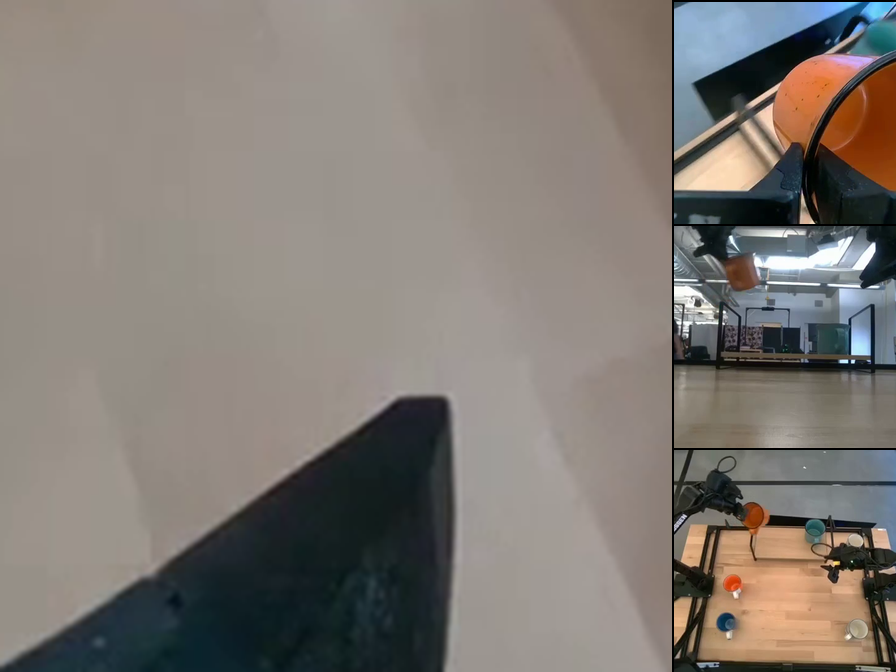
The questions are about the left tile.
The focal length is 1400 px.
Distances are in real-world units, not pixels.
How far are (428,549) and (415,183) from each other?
0.266 metres

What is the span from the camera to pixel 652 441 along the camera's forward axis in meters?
0.316

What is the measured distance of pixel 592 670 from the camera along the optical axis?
298 mm

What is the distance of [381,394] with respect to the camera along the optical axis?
334 mm

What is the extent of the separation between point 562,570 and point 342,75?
5.73 inches

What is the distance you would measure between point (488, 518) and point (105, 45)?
0.171m

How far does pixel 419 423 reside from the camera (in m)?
0.103

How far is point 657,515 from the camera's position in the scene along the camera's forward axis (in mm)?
309

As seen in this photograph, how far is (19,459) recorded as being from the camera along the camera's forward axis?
1.132ft

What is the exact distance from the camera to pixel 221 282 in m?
0.354

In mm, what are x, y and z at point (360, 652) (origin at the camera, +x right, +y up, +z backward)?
(2, -18, -81)

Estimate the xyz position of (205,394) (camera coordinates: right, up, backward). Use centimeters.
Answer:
(-2.9, -1.3, -34.3)

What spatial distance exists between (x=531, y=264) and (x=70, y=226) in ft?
0.385

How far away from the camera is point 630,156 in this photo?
347mm

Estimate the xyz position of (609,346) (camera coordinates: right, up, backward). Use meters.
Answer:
(0.065, -0.003, -0.328)

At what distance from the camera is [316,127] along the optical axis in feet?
1.210
